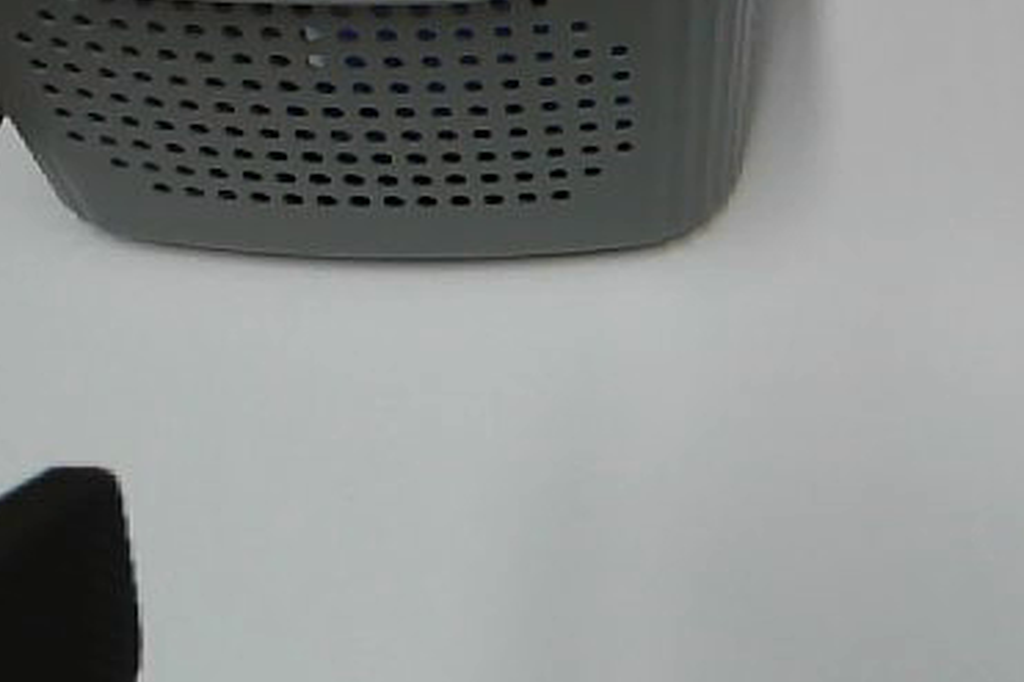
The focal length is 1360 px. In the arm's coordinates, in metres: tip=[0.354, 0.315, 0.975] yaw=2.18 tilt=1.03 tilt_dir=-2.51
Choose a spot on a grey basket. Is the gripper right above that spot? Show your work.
Grey basket: pixel (412, 128)
Spot straight below the gripper: below the picture
Error right in the picture ≈ -0.078 m
Error up in the picture ≈ 0.213 m
Picture right, in the arm's axes = (cos(yaw), sin(yaw)) = (cos(2.18), sin(2.18)) = (-0.572, 0.820)
Picture up, in the arm's axes = (-sin(yaw), cos(yaw)) = (-0.820, -0.572)
Move = error right × picture right + error up × picture up = -0.078 × (-0.572, 0.820) + 0.213 × (-0.820, -0.572) = (-0.130, -0.186) m
Target = tip + move = (0.354, 0.315) + (-0.130, -0.186) = (0.224, 0.129) m
Length of the move = √((-0.130)² + (-0.186)²) = 0.227 m
Lined up (within 0.02 m)? 0.227 ≥ 0.02, so no
